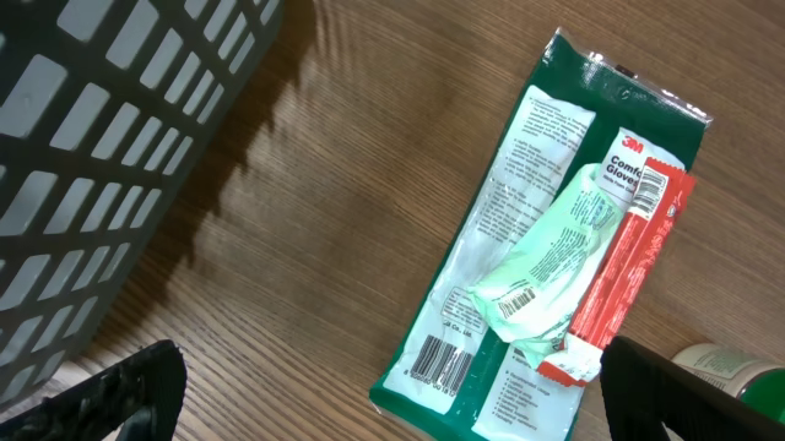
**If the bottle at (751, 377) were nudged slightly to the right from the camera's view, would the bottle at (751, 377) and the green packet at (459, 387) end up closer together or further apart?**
further apart

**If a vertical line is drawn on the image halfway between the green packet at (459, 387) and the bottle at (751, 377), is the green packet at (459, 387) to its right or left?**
left

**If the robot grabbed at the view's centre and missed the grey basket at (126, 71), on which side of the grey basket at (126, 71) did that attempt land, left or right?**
right

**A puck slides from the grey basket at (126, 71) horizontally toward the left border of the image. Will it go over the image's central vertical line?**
no

